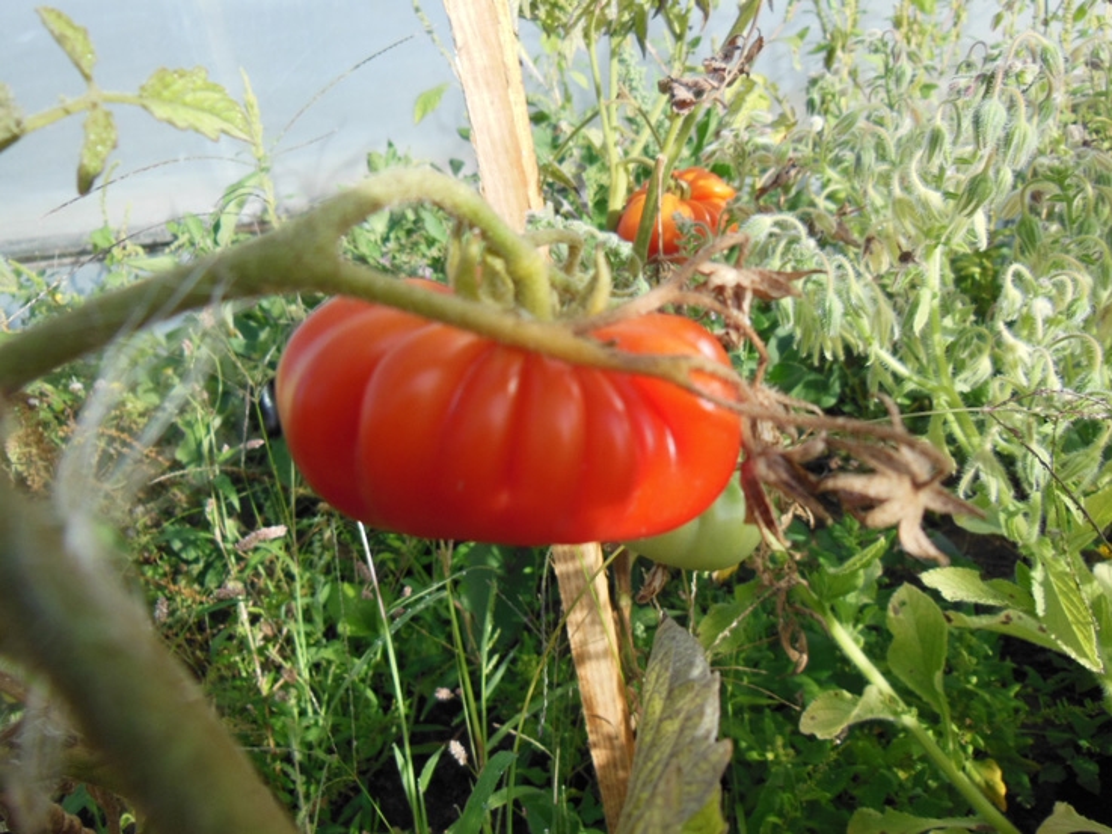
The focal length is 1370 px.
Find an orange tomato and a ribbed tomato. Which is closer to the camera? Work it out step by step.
Orange tomato: at (679, 202), depth ≈ 77.5 cm
Ribbed tomato: at (498, 430), depth ≈ 32.1 cm
Compare the depths: 32.1 < 77.5
Closer: ribbed tomato
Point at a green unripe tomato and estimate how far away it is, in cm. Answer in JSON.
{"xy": [706, 537], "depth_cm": 43.4}
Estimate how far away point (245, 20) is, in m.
0.85
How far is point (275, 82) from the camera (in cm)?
86.9
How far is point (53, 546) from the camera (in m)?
0.25
